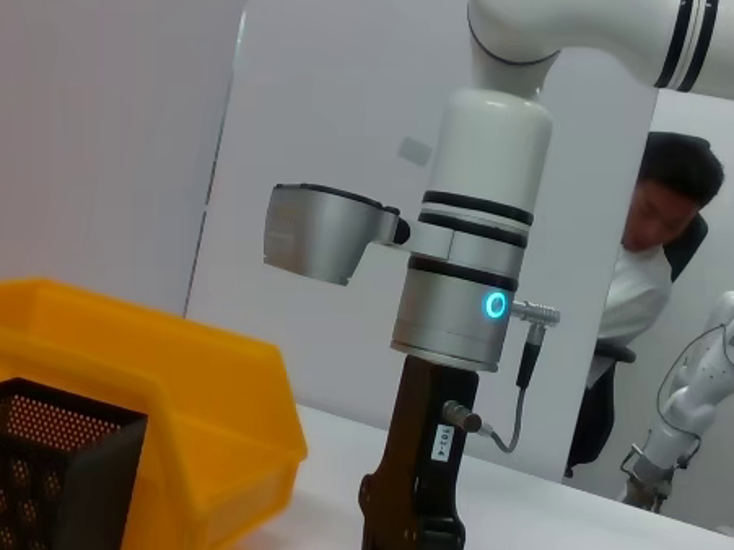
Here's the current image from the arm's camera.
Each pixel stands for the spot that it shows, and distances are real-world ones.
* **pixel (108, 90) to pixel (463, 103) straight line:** 41.3 cm
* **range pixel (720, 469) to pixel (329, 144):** 201.2 cm
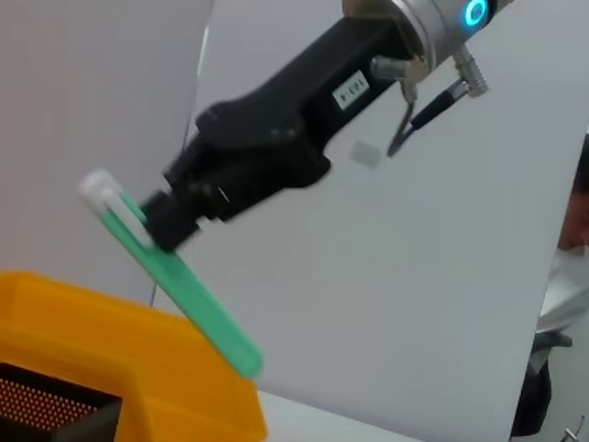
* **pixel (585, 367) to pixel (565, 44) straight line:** 187.9 cm
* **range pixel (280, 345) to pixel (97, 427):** 52.0 cm
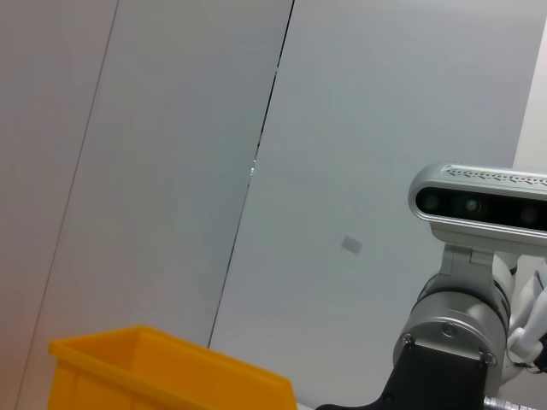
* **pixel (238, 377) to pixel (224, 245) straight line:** 36.0 cm
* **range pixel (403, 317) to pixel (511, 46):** 44.1 cm
